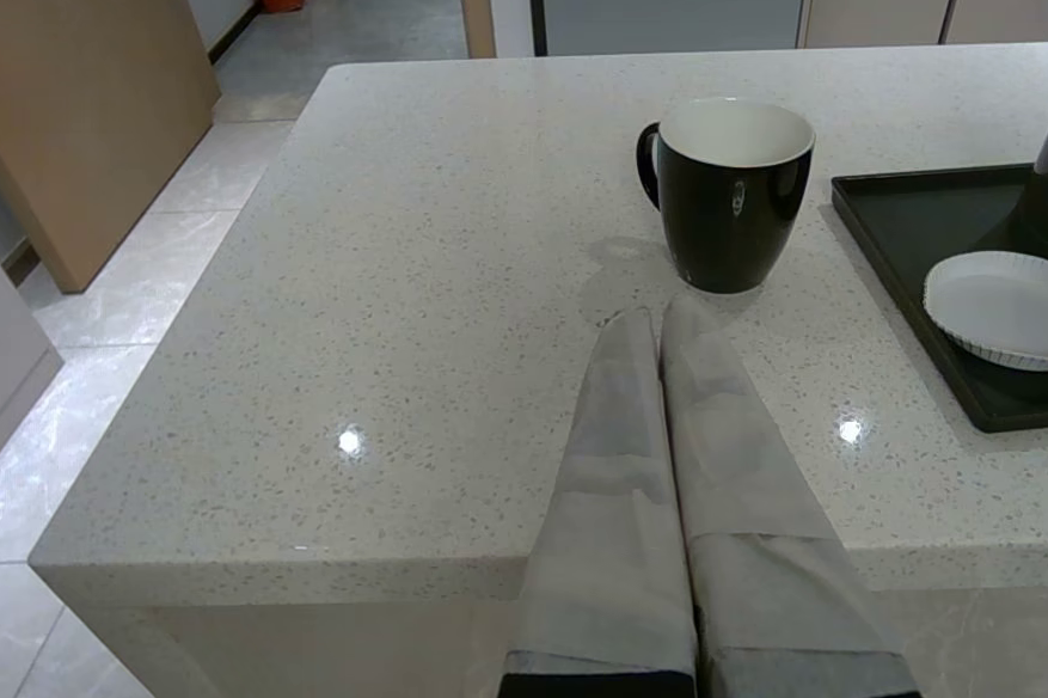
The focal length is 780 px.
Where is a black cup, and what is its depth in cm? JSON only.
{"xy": [724, 184], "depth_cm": 42.2}
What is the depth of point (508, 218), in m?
0.565
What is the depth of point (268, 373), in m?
0.442
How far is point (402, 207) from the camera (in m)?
0.578
